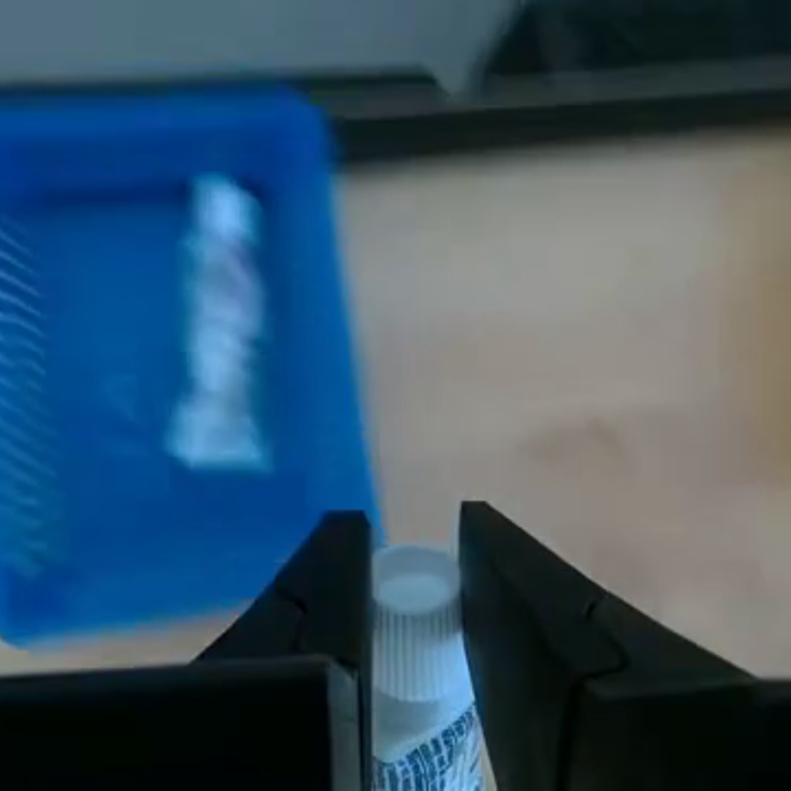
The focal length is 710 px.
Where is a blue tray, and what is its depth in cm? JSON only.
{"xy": [121, 539], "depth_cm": 25.2}
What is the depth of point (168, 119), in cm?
21.9
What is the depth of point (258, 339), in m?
0.265
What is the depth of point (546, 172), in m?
0.296
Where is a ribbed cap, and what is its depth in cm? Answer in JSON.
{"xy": [420, 655], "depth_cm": 9.4}
